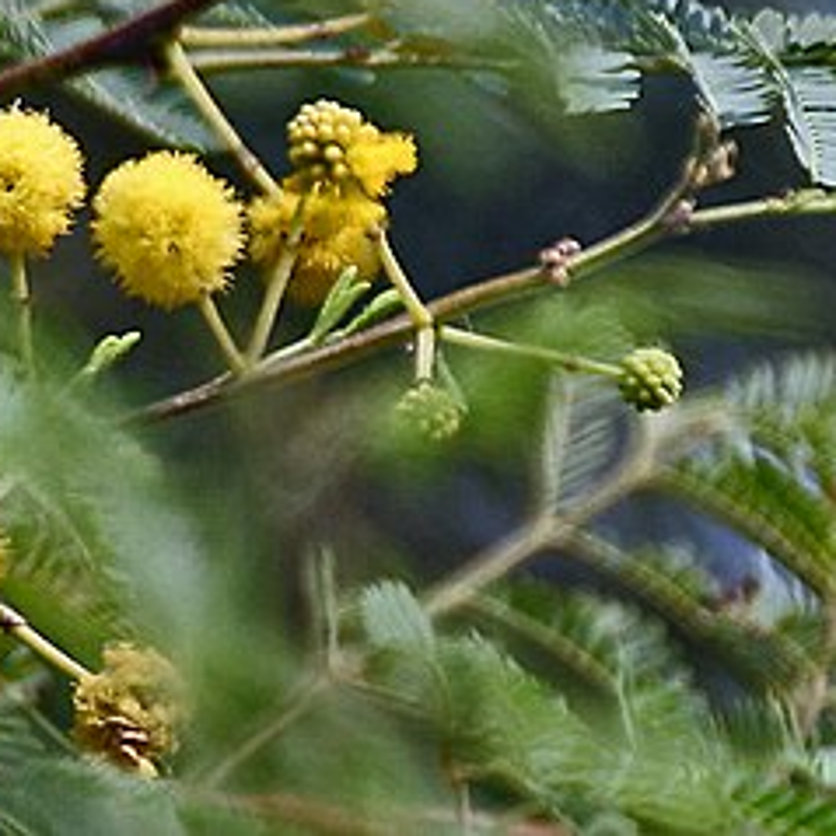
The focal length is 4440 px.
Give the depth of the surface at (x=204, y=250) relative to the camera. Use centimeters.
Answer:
38.5 cm
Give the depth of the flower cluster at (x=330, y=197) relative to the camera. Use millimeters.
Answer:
393 mm
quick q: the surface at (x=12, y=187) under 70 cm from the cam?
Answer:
yes
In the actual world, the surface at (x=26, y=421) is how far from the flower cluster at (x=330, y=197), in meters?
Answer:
0.139 m
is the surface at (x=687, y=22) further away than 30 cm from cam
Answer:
yes
